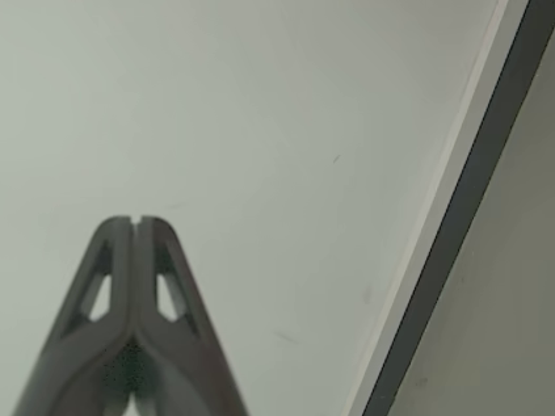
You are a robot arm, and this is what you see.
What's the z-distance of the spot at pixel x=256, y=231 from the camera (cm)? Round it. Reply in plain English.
The spot at pixel x=256, y=231 has a depth from the camera of 79 cm.

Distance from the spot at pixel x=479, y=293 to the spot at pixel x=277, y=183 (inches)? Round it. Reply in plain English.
A straight line from the spot at pixel x=277, y=183 to the spot at pixel x=479, y=293 would be 11 in long.

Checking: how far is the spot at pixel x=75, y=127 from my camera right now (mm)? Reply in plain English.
In camera coordinates, the spot at pixel x=75, y=127 has a depth of 660 mm.

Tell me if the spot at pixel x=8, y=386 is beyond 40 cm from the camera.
yes

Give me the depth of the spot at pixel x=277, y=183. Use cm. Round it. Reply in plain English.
The distance between the lens and the spot at pixel x=277, y=183 is 76 cm.

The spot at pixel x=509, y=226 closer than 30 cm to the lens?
no

